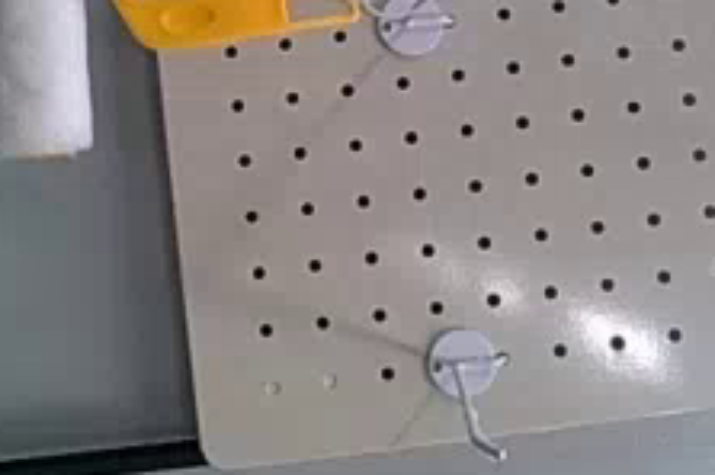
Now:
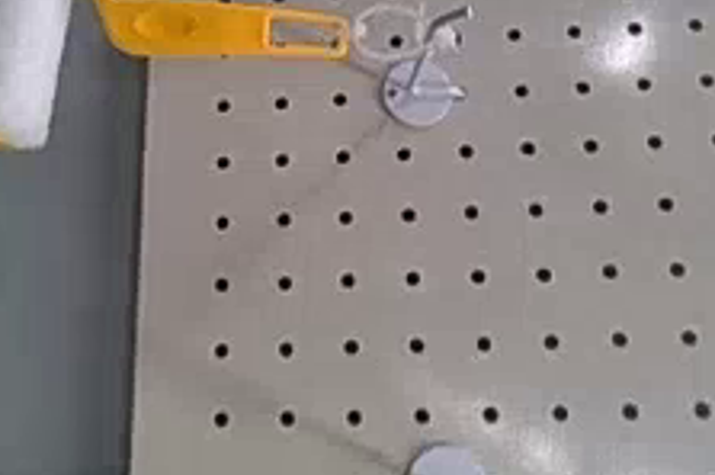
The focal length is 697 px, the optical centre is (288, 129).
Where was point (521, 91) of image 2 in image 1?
[503, 14]
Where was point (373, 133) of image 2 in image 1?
[373, 65]
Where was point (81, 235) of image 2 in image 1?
[110, 182]
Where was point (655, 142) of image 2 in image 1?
[624, 52]
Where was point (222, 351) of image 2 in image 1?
[259, 273]
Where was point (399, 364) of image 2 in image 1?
[413, 267]
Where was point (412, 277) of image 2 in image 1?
[418, 192]
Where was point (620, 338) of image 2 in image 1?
[598, 226]
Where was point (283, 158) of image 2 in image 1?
[293, 96]
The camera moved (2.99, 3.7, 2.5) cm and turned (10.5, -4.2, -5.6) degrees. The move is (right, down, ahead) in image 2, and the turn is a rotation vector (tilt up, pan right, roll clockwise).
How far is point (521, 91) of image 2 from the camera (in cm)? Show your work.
In image 1: (503, 14)
Lens distortion: small
With the camera's turn undone = (503, 14) rotated by (-10.5, 4.2, 5.6) degrees = (562, 166)
Parallax in y = 166 - 91 = 75 px
Pixels from centre = 166 - 129 = 37 px
Depth = (focal length * move down - pixels from centre * move ahead) / parallax = (697 * 3.7 - 37 * 2.5) / 75 = (2578.9 - 92.5) / 75 = 2486.4 / 75 = 33.2 cm
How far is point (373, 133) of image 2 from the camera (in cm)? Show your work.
In image 1: (373, 65)
Lens distortion: small
With the camera's turn undone = (373, 65) rotated by (-10.5, 4.2, 5.6) degrees = (425, 204)
Parallax in y = 204 - 133 = 71 px
Pixels from centre = 204 - 129 = 75 px
Depth = (focal length * move down - pixels from centre * move ahead) / parallax = (697 * 3.7 - 75 * 2.5) / 71 = (2578.9 - 187.5) / 71 = 2391.4 / 71 = 33.7 cm
